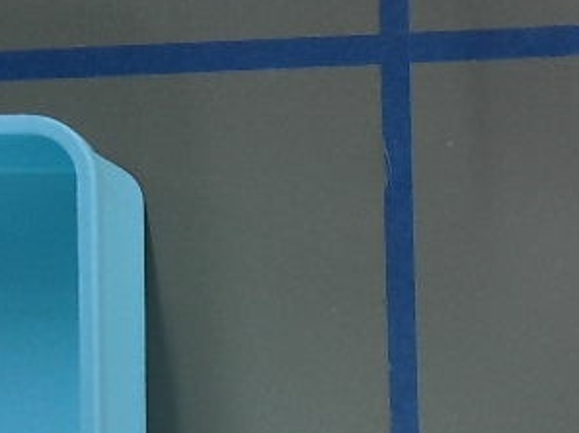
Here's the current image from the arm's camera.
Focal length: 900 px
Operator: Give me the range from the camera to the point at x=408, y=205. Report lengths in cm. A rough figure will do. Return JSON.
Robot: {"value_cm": 32}
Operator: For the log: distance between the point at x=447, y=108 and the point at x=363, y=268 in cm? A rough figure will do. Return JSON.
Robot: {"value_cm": 6}
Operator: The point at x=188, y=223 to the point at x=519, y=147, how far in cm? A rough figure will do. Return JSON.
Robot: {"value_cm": 12}
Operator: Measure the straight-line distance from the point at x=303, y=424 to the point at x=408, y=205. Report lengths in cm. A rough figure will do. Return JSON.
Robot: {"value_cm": 9}
